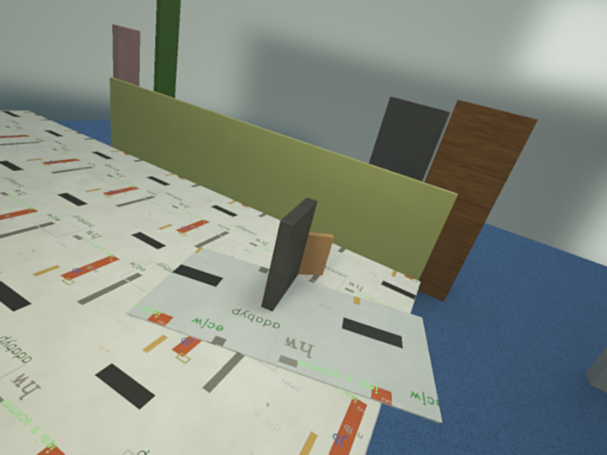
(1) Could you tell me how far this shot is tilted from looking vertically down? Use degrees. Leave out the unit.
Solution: 65
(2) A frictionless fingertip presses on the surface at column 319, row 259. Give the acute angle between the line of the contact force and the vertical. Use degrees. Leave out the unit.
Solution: 90
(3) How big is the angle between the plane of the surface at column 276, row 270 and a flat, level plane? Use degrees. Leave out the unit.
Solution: 90
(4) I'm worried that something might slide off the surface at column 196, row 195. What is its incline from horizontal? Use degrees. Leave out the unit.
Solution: 0
